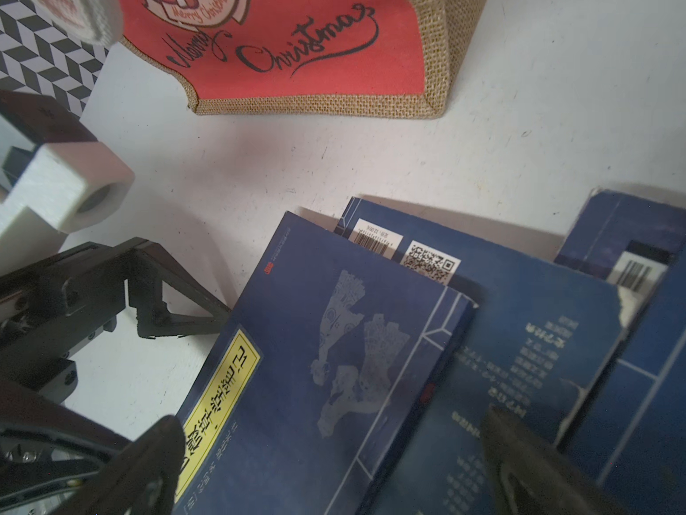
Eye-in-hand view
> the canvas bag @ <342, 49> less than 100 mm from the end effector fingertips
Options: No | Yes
No
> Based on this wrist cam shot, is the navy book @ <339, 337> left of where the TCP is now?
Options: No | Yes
No
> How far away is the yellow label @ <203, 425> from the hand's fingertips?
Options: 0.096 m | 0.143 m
0.096 m
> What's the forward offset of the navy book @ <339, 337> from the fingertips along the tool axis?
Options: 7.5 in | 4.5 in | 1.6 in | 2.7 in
1.6 in
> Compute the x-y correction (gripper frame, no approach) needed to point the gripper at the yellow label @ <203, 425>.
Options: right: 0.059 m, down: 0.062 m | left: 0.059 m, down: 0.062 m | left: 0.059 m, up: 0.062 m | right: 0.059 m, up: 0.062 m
left: 0.059 m, down: 0.062 m
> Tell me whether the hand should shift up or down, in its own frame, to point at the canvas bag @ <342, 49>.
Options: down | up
up
